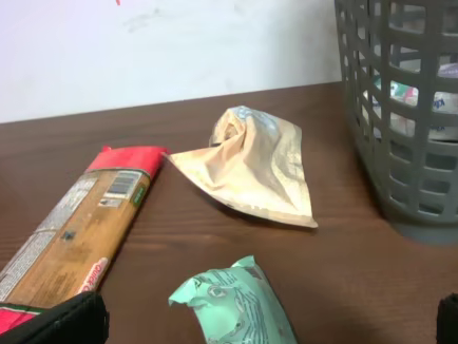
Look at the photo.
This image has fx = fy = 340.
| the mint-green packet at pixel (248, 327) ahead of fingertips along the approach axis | 8 centimeters. |
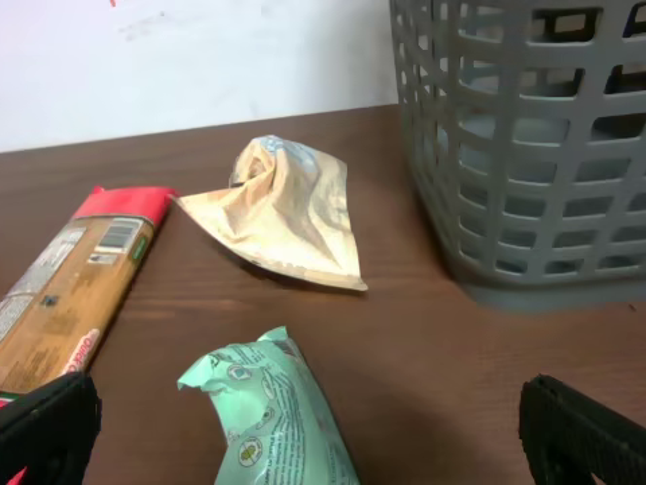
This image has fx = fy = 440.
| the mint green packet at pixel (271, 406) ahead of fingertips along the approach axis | 9 centimeters. |
